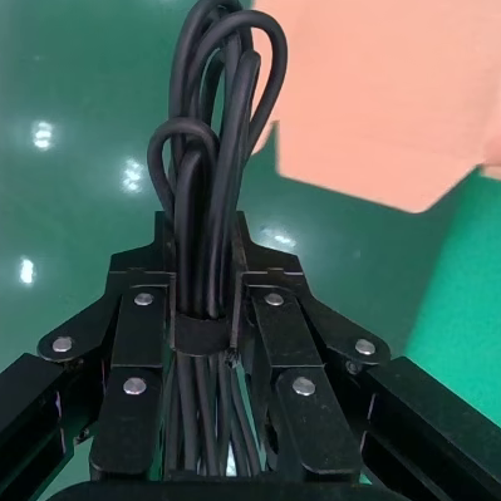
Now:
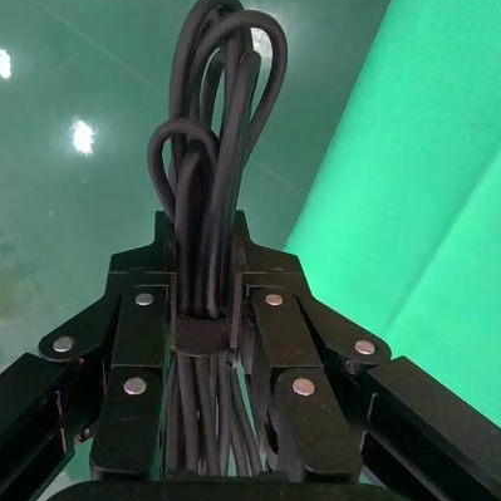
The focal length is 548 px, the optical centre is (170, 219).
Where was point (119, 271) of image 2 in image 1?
on the gripper
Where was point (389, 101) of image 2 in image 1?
hidden
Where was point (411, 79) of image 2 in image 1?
hidden
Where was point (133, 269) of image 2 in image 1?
on the gripper
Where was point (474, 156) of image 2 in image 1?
out of view
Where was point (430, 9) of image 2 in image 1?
[439, 356]
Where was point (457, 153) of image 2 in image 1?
hidden
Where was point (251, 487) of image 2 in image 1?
on the gripper
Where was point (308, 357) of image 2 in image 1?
on the gripper
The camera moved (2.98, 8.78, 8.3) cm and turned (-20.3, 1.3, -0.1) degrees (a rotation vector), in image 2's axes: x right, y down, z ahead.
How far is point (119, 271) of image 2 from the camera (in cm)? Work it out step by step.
Match in image 1: it moves with the camera, so can't triangulate
Depth by eye ≈ 13.9 cm
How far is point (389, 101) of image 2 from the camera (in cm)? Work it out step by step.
Match in image 1: hidden, so can't triangulate
Depth by eye ≈ 38.3 cm
